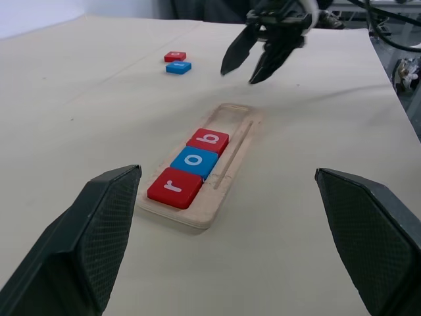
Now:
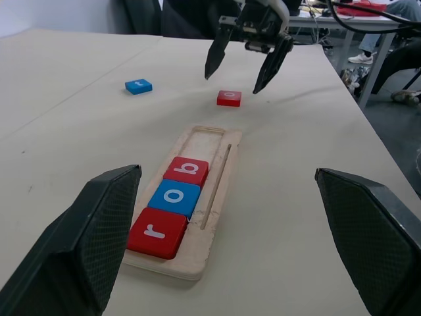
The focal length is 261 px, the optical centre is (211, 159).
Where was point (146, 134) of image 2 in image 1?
[176, 109]
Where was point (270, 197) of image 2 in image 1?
[284, 170]
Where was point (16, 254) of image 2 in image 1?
[62, 195]
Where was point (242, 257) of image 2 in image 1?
[248, 216]
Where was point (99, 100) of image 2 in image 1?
[138, 78]
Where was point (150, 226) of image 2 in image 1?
[170, 181]
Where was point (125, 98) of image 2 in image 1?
[165, 77]
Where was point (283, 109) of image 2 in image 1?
[311, 92]
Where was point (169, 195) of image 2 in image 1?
[189, 159]
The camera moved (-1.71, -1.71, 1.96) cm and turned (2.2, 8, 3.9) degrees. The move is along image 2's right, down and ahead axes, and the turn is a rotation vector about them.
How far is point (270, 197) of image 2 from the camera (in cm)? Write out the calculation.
In image 1: (284, 170)
Lens distortion: small
Corrected for the turn = (284, 170) rotated by (-2.2, -8, -3.9) degrees = (247, 176)
Parallax in x = 247 − 270 = -23 px
Pixels from centre = 247 − 211 = 36 px
Depth = (focal length × move right − pixels from centre × move ahead) ÷ parallax = (261 × (-1.71) − 36 × 1.96) ÷ (-23) = (-446.31 − 70.56) ÷ (-23) = -516.87 ÷ (-23) = 22.5 cm
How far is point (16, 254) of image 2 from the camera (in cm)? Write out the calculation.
In image 1: (62, 195)
Lens distortion: small
Corrected for the turn = (62, 195) rotated by (-2.2, -8, -3.9) degrees = (11, 222)
Parallax in y = 222 − 254 = -32 px
Pixels from centre = 222 − 159 = 63 px
Depth = (focal length × move down − pixels from centre × move ahead) ÷ parallax = (261 × (-1.71) − 63 × 1.96) ÷ (-32) = (-446.31 − 123.48) ÷ (-32) = -569.79 ÷ (-32) = 17.8 cm
